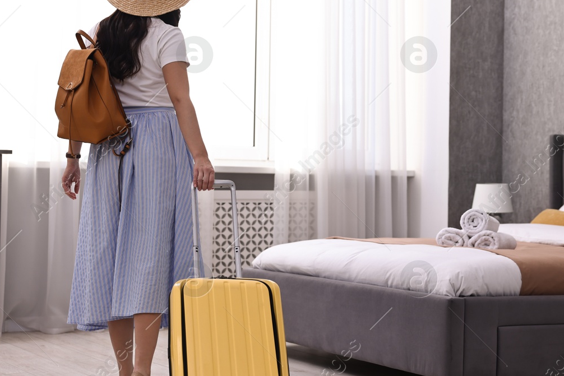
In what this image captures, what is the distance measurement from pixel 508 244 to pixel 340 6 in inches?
89.2

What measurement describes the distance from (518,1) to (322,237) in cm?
196

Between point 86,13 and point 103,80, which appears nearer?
point 103,80

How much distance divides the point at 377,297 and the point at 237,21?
8.63 ft

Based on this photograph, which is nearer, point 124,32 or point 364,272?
point 124,32

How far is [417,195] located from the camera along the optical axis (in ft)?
18.8

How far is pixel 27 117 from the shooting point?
182 inches

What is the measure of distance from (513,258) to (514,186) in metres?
2.42

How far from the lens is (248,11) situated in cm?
543

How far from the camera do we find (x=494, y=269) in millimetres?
3097

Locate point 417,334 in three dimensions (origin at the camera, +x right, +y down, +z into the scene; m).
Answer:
(0.47, 0.51, 3.09)

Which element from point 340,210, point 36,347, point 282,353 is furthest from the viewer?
point 340,210

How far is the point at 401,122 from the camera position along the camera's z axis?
557 centimetres

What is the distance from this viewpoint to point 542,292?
319 centimetres

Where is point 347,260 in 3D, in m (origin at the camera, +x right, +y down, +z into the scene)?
(0.27, 0.29, 3.59)

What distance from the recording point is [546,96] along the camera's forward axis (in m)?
5.30

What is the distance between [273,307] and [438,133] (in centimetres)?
349

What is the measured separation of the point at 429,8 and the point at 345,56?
2.47 feet

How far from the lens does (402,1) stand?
5.54 m

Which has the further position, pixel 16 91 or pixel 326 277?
pixel 16 91

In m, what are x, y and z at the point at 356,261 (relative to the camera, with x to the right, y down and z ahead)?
(0.30, 0.30, 3.54)

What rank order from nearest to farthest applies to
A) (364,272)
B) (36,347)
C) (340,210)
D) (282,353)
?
(282,353) → (364,272) → (36,347) → (340,210)

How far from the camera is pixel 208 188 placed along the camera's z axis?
2.50 meters
